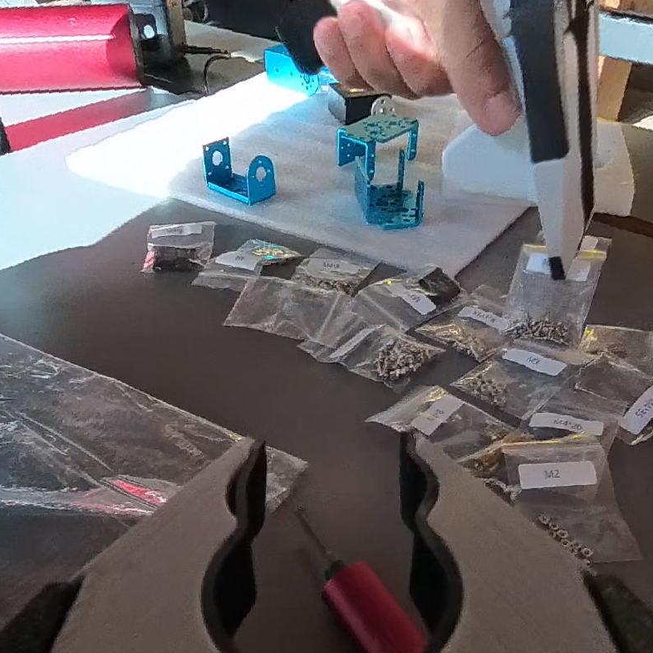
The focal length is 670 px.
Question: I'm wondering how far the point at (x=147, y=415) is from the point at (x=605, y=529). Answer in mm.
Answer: About 198 mm.

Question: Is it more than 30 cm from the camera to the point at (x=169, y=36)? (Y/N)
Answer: Y.

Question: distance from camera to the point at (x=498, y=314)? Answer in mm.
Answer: About 363 mm.

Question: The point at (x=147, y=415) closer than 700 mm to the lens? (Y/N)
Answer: Y.

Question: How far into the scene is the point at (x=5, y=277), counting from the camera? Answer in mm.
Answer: About 407 mm.

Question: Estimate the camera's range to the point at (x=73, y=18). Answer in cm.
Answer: About 65.2 cm.

